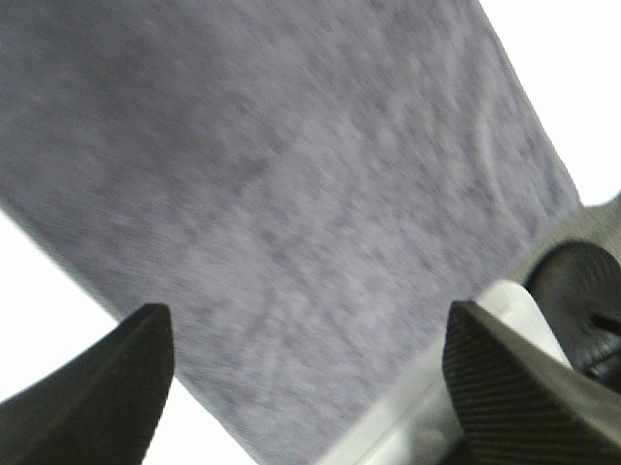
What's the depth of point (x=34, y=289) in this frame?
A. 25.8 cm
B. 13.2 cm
A
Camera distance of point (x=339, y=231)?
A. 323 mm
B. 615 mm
A
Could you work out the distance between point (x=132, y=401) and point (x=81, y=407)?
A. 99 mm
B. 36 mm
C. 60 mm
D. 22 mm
D
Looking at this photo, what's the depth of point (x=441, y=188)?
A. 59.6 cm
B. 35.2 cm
B
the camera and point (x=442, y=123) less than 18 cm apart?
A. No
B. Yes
A
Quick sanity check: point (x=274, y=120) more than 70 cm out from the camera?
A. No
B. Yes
A
